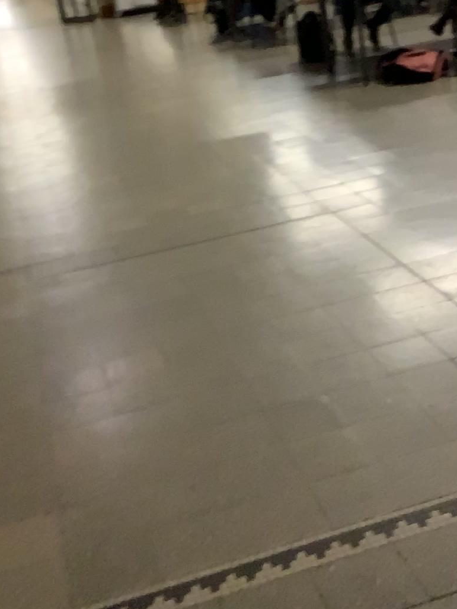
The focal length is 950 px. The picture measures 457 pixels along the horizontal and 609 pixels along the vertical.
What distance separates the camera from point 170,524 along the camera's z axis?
2.35 m

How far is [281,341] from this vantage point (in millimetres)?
3205

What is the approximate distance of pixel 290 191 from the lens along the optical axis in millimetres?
4712

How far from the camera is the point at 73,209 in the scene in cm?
500

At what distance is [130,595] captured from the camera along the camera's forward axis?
2.13 m

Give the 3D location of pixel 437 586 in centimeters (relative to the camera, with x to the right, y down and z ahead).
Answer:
(43, 57, 201)

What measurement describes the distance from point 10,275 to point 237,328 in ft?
4.34

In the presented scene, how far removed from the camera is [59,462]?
8.86ft

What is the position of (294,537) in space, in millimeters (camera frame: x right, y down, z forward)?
(152, 523, 2225)

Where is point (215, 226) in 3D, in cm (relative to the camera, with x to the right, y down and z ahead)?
(-6, -36, 442)

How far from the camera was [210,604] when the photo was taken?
2.07m

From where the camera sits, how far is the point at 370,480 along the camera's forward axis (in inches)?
93.9

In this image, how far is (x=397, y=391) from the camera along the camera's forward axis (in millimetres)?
2769
